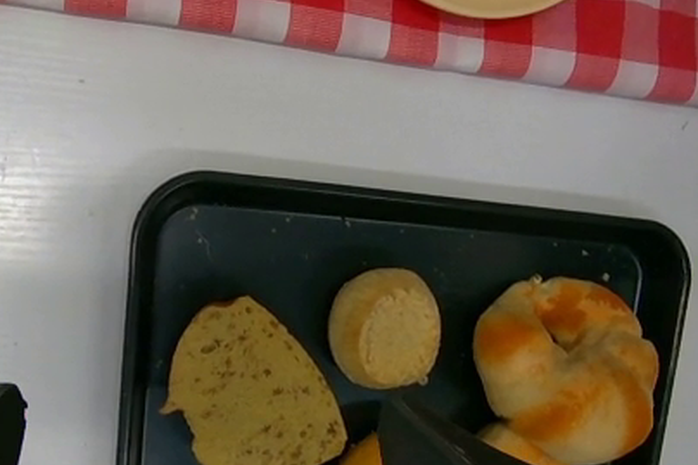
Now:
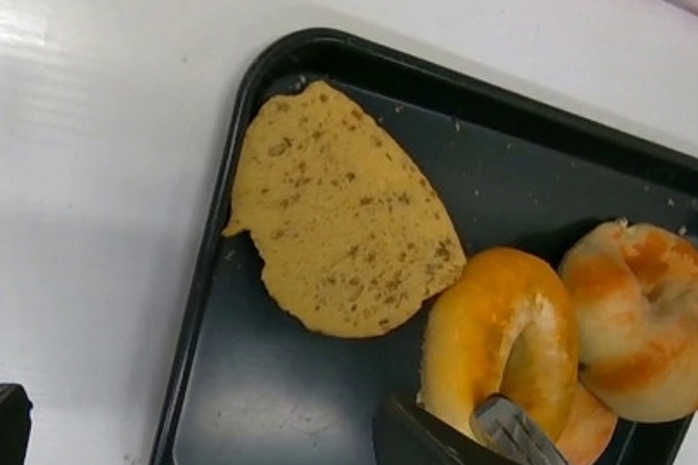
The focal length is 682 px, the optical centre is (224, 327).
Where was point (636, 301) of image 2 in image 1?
[546, 353]
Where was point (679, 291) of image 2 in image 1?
[599, 335]
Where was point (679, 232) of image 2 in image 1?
[601, 278]
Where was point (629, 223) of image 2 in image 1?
[544, 279]
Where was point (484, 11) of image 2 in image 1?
[350, 125]
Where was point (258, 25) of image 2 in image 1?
[149, 175]
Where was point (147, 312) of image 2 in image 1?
[95, 421]
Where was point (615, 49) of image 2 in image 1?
[487, 131]
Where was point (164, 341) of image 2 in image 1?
[115, 444]
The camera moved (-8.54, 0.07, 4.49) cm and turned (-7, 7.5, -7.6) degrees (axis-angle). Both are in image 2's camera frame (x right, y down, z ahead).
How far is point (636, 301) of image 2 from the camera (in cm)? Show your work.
Match in image 1: (546, 353)
Lens distortion: small
Corrected for the turn = (546, 353) rotated by (7, -7.5, 7.6) degrees = (442, 305)
Disparity in x = 442 − 636 = -194 px
Pixels from centre = 442 − 224 = 218 px
Depth = (focal length × move right − pixels from centre × move ahead) ÷ disparity = (682 × (-8.54) − 218 × 4.49) ÷ (-194) = (-5824.28 − 978.82) ÷ (-194) = -6803.1 ÷ (-194) = 35.1 cm
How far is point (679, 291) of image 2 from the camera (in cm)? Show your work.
Match in image 1: (599, 335)
Lens distortion: small
Corrected for the turn = (599, 335) rotated by (7, -7.5, 7.6) degrees = (492, 295)
Disparity in x = 492 − 679 = -187 px
Pixels from centre = 492 − 224 = 268 px
Depth = (focal length × move right − pixels from centre × move ahead) ÷ disparity = (682 × (-8.54) − 268 × 4.49) ÷ (-187) = (-5824.28 − 1203.32) ÷ (-187) = -7027.6 ÷ (-187) = 37.6 cm
